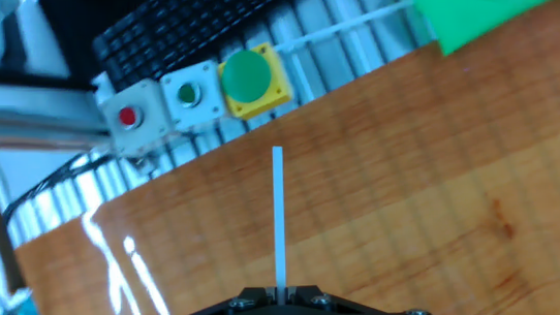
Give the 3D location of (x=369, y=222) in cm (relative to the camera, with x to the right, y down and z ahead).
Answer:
(9.7, 7.0, 50.2)

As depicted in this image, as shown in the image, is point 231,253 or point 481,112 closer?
point 481,112

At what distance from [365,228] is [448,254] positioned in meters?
0.09

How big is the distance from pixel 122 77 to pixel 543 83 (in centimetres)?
45.1

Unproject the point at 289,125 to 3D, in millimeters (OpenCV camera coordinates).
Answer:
(11, -35, 516)

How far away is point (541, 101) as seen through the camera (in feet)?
1.59

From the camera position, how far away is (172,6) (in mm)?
528

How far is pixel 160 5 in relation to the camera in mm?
530

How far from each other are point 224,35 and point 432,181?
27.5 centimetres

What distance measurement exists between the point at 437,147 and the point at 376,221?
0.10 meters

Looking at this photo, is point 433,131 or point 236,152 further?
point 236,152

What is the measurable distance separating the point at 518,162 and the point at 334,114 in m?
0.20

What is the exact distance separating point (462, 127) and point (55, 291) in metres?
0.50

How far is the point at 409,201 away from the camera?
0.50 metres

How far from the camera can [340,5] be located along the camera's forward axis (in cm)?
51.4

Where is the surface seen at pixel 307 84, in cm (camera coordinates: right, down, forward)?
(3.0, -8.0, 51.4)

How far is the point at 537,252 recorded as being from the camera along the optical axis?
478 millimetres

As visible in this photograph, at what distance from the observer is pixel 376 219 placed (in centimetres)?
50.0

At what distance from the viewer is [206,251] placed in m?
0.53

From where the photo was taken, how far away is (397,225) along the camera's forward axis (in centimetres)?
49.7
